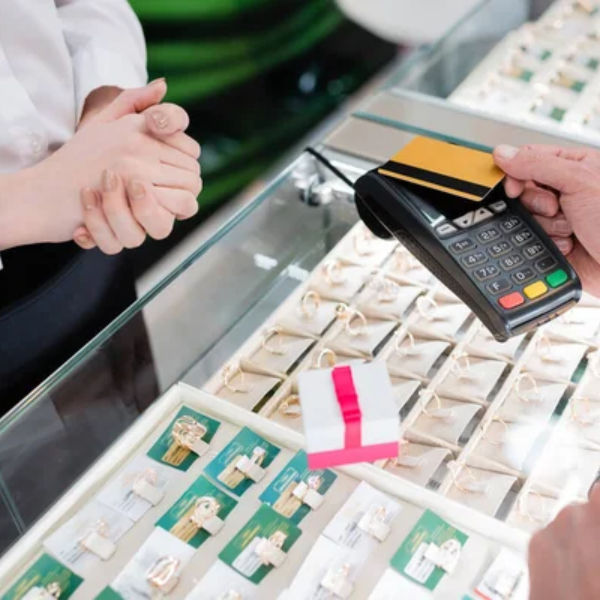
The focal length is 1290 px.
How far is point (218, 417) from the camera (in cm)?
89.8
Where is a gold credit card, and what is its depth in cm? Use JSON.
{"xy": [444, 168], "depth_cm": 97.7}
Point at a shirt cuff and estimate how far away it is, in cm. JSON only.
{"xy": [104, 72], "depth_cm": 103.8}
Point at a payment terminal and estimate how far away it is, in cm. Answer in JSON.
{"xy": [468, 233], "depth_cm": 95.5}
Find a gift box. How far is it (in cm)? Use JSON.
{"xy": [348, 414], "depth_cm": 80.1}
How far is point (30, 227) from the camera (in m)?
0.89
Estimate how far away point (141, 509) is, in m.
0.84
